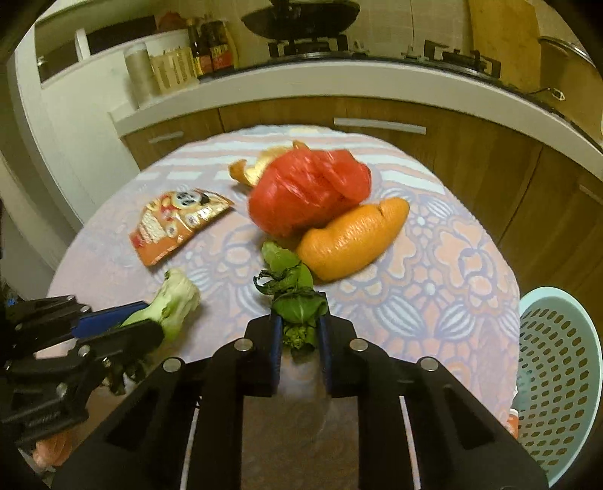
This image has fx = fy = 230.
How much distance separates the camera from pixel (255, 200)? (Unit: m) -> around 0.148 m
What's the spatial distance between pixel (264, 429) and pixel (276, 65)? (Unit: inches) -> around 19.7 in
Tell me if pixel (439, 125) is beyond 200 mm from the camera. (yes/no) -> yes
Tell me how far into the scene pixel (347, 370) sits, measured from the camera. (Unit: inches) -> around 2.8 in
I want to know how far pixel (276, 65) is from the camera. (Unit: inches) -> around 13.2 in
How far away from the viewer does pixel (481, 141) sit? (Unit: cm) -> around 25.0 cm
